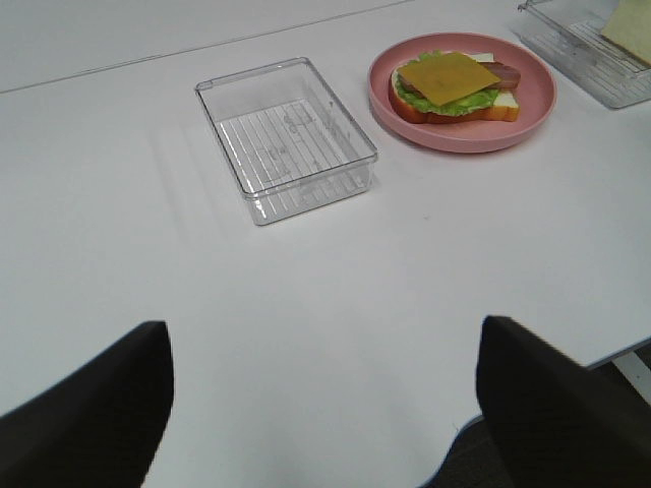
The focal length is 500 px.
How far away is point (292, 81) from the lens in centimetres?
58.9

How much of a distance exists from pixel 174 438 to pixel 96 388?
0.972 feet

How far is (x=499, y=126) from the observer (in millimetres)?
557

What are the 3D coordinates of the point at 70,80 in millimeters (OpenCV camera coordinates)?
(-322, -180, 645)

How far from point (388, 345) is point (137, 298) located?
212 millimetres

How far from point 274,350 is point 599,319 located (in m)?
0.258

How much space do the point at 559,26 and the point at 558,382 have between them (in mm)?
648

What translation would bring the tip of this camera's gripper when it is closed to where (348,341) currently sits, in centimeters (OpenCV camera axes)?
(1.9, 6.2, 27.3)

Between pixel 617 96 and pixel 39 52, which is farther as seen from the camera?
pixel 39 52

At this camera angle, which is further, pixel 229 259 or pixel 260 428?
pixel 229 259

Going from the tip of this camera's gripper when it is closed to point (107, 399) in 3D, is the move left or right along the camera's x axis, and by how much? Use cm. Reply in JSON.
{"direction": "left", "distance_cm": 3.7}

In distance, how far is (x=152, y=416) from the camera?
107 mm

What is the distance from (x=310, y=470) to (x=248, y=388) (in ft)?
0.237

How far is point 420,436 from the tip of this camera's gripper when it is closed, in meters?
0.261

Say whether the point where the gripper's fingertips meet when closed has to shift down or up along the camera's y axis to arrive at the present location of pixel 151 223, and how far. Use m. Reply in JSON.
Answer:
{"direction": "up", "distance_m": 0.030}

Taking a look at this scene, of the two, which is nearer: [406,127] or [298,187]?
[298,187]

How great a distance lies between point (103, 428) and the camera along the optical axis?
0.086 meters

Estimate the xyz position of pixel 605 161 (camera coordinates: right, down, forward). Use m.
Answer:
(0.292, -0.063, 0.524)

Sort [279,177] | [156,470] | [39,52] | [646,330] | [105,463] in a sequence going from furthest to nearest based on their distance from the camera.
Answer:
1. [39,52]
2. [279,177]
3. [646,330]
4. [156,470]
5. [105,463]

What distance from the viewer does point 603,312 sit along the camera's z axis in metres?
0.406

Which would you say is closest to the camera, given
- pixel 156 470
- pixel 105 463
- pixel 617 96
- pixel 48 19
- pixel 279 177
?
pixel 105 463

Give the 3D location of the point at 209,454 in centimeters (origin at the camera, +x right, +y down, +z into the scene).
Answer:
(-7.7, 15.7, 34.1)

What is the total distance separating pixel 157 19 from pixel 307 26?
22.4cm

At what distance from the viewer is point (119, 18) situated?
0.750 metres

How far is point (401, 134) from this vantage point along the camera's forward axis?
0.545 metres

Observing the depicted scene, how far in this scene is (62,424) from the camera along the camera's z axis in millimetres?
75

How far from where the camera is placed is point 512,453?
10.4cm
